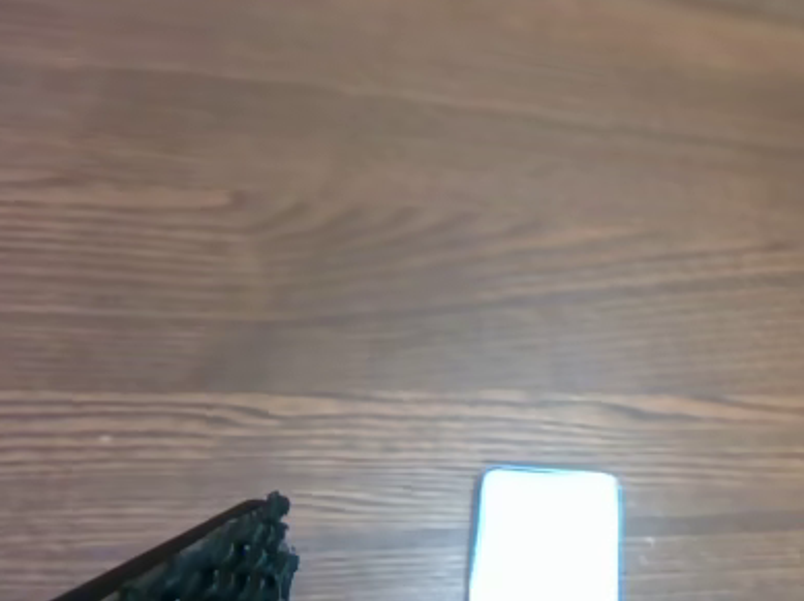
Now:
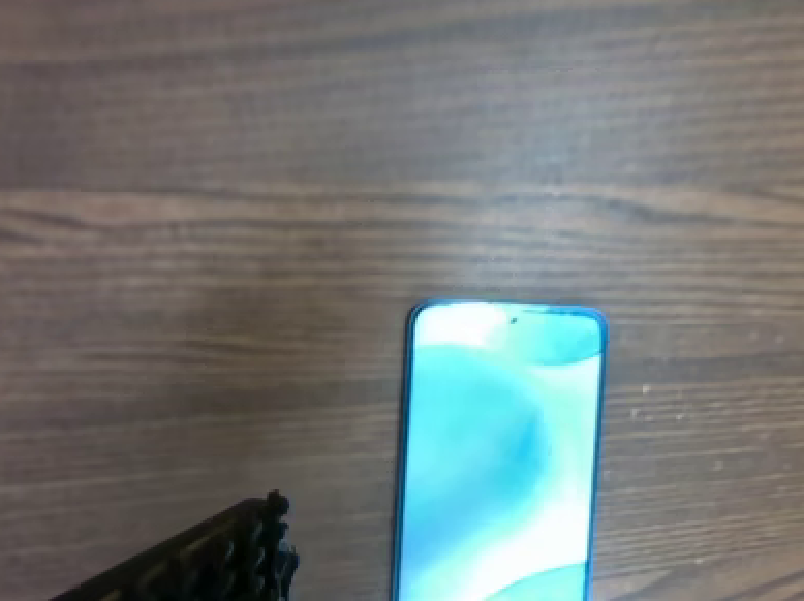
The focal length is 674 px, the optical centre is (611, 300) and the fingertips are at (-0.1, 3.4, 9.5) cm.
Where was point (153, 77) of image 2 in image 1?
[327, 329]
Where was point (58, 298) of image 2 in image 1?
[246, 463]
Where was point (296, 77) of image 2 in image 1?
[413, 329]
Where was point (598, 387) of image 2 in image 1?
[617, 533]
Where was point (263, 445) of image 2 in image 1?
[368, 576]
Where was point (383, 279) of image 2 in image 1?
[461, 455]
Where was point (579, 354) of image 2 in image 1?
[601, 505]
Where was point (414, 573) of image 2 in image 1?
out of view
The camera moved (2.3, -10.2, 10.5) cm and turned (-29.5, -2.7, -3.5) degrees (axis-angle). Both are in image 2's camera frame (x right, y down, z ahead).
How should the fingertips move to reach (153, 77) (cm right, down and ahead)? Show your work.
Match in image 1: (327, 329)
Lens distortion: small
Without the rotation = (327, 329) rotated by (29.5, 2.7, 3.5) degrees = (341, -60)
Disparity in x = 341 − 153 = 188 px
Pixels from centre = 341 − 611 = -270 px
Depth = (focal length × move right − pixels from centre × move ahead) ÷ disparity = (674 × 2.3 − (-270) × 10.5) ÷ 188 = (1550.2 − (-2835)) ÷ 188 = 4385.2 ÷ 188 = 23.3 cm
Right of the camera ≈ -16.0 cm
Down from the camera ≈ -7.9 cm
From the fingertips = (right, down, depth) − fingertips = (-16.0, -7.9, 23.3) − (-0.1, 3.4, 9.5) = (-15.9, -11.3, 13.8) cm
Would closing now pinch that exact spot? no
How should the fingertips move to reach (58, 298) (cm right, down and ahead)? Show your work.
Match in image 1: (246, 463)
Lens distortion: small
Without the rotation = (246, 463) rotated by (29.5, 2.7, 3.5) degrees = (282, 86)
Disparity in x = 282 − 58 = 224 px
Pixels from centre = 282 − 611 = -329 px
Depth = (focal length × move right − pixels from centre × move ahead) ÷ disparity = (674 × 2.3 − (-329) × 10.5) ÷ 224 = (1550.2 − (-3454.5)) ÷ 224 = 5004.7 ÷ 224 = 22.3 cm
Right of the camera ≈ -18.5 cm
Down from the camera ≈ -0.1 cm
From the fingertips = (right, down, depth) − fingertips = (-18.5, -0.1, 22.3) − (-0.1, 3.4, 9.5) = (-18.4, -3.5, 12.8) cm
Would closing now pinch that exact spot? no
